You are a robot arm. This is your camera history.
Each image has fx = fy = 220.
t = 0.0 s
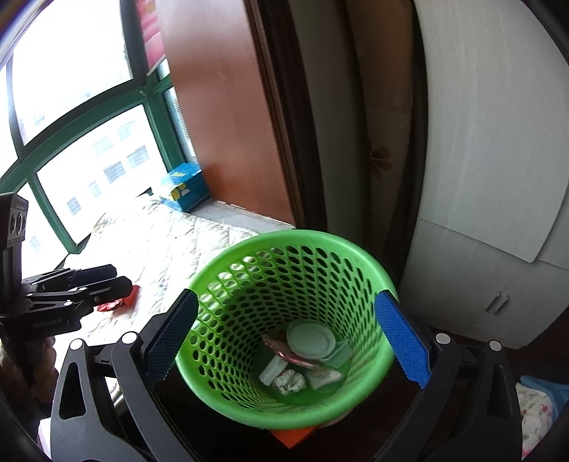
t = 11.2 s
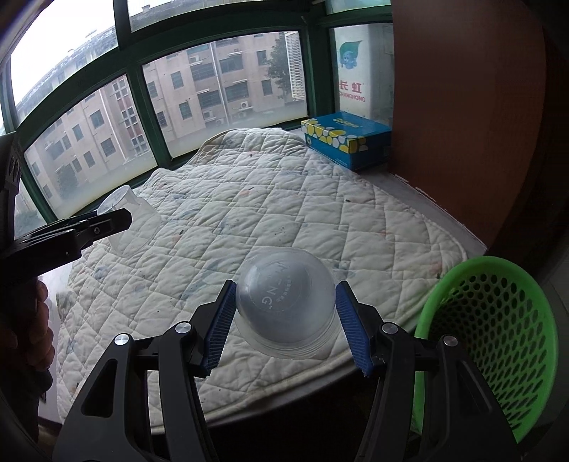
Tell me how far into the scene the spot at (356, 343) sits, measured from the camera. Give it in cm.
7.8

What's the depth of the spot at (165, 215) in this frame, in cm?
46.8

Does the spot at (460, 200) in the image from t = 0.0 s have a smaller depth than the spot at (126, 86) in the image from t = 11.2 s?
yes

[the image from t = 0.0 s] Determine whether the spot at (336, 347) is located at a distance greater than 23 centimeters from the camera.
yes

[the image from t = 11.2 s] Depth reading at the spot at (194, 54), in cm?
49.5

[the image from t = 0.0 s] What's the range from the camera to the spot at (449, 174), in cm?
36.0

